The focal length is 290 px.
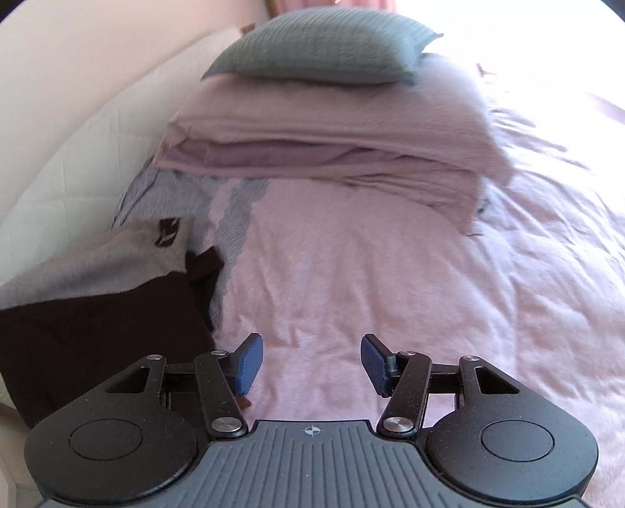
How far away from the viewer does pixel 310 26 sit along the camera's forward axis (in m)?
0.378

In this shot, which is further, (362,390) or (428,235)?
(428,235)

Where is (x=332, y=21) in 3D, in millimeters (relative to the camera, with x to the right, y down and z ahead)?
(38, -430, 368)

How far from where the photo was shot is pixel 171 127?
0.594 m

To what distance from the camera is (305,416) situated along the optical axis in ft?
1.120

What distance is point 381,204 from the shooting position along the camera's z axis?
50.4 centimetres

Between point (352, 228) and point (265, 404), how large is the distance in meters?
0.303

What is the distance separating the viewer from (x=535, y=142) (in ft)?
1.746

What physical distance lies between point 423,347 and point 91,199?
2.209 feet

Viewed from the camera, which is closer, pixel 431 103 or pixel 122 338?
pixel 122 338

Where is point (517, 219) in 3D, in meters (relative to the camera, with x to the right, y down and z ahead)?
(0.388, -0.098, 0.447)

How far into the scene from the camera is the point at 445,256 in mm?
429

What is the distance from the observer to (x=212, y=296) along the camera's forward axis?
454 millimetres

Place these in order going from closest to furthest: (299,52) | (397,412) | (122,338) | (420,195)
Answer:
(397,412) → (122,338) → (299,52) → (420,195)

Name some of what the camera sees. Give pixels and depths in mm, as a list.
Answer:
- white quilted headboard (78,149): 456 mm
- dark brown garment (98,336): 332 mm
- beige garment (98,258): 418 mm

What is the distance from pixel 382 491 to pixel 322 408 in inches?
13.11

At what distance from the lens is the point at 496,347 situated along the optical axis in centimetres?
34.9

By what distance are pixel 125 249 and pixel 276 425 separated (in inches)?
19.59
